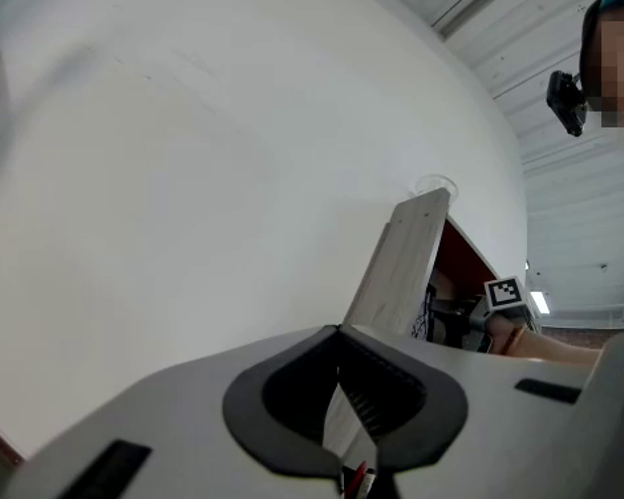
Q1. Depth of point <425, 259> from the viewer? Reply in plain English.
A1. Point <425, 259> has a depth from the camera of 26.1 cm.

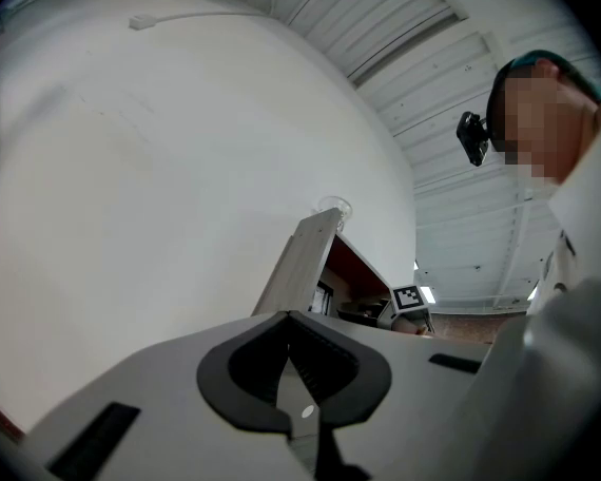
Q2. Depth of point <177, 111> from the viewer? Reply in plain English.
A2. Point <177, 111> has a depth from the camera of 25.3 cm.

